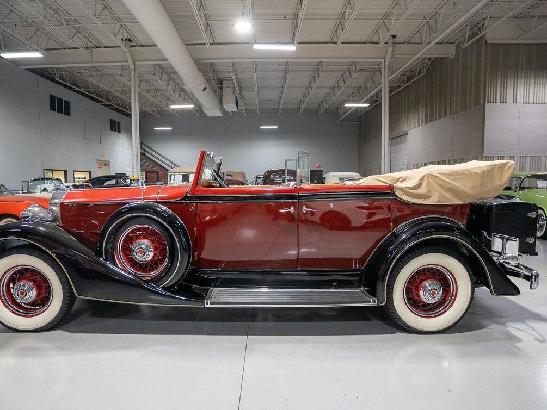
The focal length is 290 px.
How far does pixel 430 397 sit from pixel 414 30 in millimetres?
12771

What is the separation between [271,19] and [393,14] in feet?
12.7

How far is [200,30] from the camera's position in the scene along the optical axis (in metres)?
10.8

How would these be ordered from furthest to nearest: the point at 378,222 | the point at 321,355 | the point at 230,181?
1. the point at 230,181
2. the point at 378,222
3. the point at 321,355

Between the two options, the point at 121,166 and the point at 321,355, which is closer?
the point at 321,355

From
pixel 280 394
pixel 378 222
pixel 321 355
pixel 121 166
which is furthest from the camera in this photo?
pixel 121 166

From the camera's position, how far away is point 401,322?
259cm

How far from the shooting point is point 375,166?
19710mm

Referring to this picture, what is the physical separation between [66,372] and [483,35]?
1473 centimetres

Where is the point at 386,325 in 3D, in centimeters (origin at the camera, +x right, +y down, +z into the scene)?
(104, 112, 275)

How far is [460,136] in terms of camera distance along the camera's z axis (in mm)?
12155

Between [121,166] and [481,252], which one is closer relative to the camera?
[481,252]

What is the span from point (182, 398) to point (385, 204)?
7.22 feet

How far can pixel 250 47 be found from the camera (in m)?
11.2

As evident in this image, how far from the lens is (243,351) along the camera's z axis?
2.30m

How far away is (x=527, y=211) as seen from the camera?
2.70m

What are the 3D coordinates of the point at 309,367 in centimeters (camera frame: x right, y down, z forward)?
(26, 117, 211)

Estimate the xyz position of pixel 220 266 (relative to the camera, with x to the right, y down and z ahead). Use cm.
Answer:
(-53, 60, 286)

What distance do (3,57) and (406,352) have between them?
1644 centimetres

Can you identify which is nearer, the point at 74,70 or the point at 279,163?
the point at 74,70

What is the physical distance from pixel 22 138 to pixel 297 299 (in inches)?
596

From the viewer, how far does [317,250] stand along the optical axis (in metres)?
2.79

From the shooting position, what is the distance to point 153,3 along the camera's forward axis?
727cm
